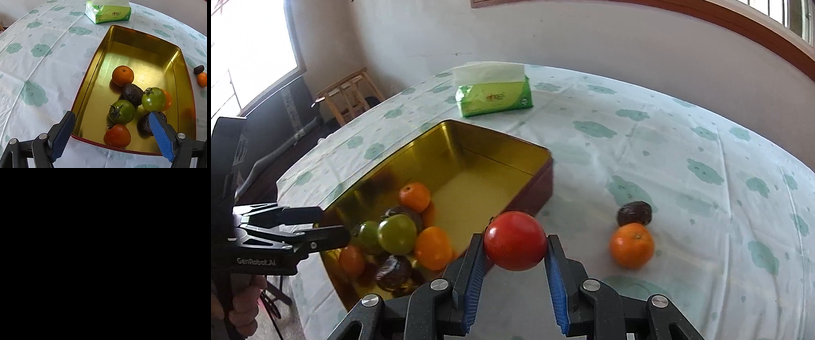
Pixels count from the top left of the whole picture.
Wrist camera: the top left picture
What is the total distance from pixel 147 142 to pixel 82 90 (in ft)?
0.41

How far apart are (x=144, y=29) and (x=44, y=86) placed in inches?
13.41

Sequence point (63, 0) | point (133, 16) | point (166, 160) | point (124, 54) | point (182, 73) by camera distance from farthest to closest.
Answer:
point (63, 0) > point (133, 16) > point (124, 54) > point (182, 73) > point (166, 160)

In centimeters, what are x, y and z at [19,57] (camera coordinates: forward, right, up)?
(22.6, -21.0, 6.4)

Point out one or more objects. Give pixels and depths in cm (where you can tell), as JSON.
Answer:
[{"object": "gold-lined tin", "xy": [90, 74]}, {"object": "green tissue pack", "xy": [108, 10], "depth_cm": 30.0}, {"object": "mandarin", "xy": [122, 75], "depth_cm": 18.7}, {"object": "red tomato", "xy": [117, 136], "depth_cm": 13.4}]

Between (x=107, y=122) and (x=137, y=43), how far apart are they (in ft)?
0.65

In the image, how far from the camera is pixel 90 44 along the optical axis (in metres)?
0.27

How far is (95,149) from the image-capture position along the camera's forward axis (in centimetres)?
14.7

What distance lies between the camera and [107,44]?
25.6 centimetres

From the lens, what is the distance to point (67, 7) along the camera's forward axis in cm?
39.5

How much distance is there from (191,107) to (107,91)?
149 millimetres

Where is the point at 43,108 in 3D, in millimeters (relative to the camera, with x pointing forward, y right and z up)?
(171, -100, -40)

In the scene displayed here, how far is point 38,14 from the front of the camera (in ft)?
1.18

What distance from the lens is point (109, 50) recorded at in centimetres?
25.7

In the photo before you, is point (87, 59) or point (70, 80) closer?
point (70, 80)

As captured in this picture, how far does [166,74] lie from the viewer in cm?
23.7

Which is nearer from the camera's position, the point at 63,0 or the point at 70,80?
the point at 70,80

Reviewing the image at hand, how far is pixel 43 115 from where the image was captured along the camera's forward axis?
0.17m
